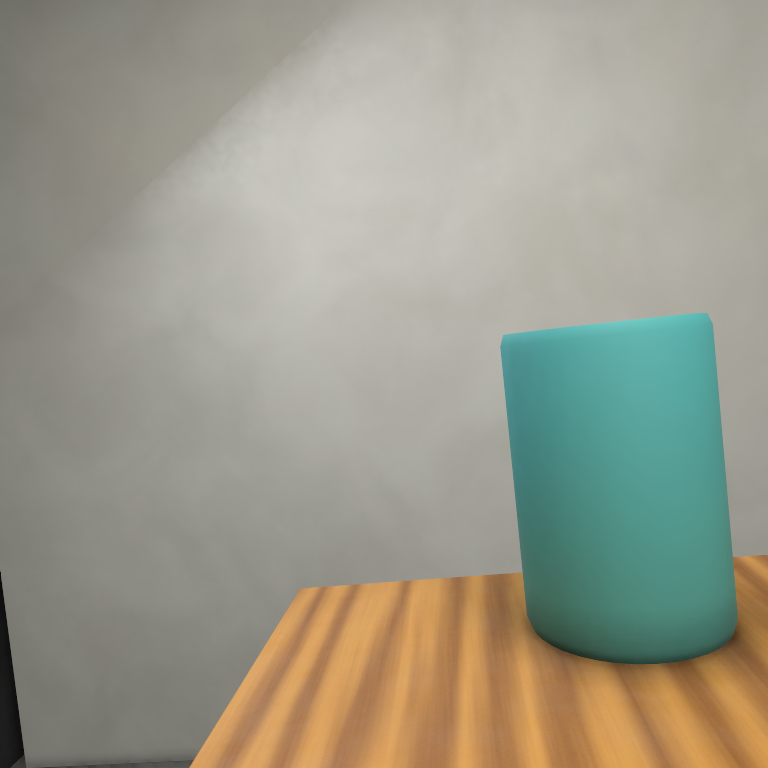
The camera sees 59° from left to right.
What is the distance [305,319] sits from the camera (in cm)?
168.9

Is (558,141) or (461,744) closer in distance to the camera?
(461,744)

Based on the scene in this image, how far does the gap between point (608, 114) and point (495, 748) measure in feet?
4.995

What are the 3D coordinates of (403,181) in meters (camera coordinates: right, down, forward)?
(0.048, -0.497, 1.648)

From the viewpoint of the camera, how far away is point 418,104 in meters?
1.635

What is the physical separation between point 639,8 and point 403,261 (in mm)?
803

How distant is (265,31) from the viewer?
1.662m

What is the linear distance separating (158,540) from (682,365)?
5.066ft

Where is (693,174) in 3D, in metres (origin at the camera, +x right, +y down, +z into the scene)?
(0.730, -0.494, 1.583)

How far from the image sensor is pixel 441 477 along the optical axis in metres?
1.677

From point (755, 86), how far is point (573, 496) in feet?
4.824

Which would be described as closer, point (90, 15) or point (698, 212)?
point (698, 212)

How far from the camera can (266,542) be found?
68.08 inches

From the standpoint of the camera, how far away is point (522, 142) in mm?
1617

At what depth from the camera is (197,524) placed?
1744mm

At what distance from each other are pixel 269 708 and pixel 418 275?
4.136ft

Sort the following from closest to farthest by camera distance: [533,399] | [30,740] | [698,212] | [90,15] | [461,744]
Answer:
[461,744] < [533,399] < [698,212] < [90,15] < [30,740]

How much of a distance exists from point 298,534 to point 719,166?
1.355 metres

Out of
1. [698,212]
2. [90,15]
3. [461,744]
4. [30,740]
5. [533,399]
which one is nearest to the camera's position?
[461,744]

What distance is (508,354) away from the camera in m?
0.584

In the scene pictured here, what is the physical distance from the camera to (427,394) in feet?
5.478

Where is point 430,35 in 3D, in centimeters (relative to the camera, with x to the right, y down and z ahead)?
(11.2, -84.3, 162.4)

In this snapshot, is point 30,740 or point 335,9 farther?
point 30,740
